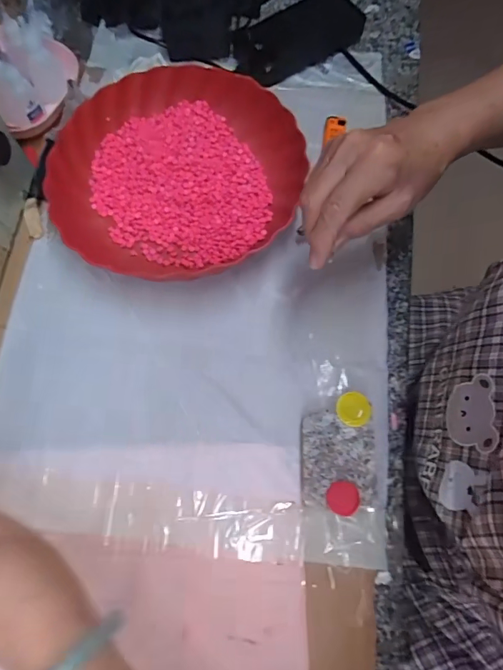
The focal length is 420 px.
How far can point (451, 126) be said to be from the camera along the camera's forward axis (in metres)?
0.305

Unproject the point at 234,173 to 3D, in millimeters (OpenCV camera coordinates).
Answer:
(-17, -168, 433)

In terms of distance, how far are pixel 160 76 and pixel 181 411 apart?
348 mm

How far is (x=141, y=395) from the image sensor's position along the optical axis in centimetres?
38.2

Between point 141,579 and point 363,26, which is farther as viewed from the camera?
point 363,26

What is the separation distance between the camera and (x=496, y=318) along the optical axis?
11.57 inches

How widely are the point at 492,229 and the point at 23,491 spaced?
770mm

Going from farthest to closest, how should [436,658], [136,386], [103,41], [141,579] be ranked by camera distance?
[103,41]
[436,658]
[136,386]
[141,579]

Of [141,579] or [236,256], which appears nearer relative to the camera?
[141,579]

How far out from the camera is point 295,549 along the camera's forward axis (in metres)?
0.337

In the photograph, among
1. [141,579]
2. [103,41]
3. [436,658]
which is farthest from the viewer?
[103,41]

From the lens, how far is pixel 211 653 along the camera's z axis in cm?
31.3

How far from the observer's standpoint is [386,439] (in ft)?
1.233

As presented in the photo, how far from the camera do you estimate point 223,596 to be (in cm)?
32.6

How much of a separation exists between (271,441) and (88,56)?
529 millimetres

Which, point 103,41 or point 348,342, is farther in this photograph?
point 103,41

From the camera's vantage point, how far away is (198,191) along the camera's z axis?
1.389 feet

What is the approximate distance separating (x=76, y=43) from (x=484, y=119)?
0.503 metres

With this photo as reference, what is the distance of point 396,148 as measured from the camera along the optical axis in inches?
10.71

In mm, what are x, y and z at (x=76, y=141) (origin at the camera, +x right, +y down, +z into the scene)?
(-182, -201, 431)

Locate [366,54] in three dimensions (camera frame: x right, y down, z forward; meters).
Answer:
(0.147, -0.360, 0.534)

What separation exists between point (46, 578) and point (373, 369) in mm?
296

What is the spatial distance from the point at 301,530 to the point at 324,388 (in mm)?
121
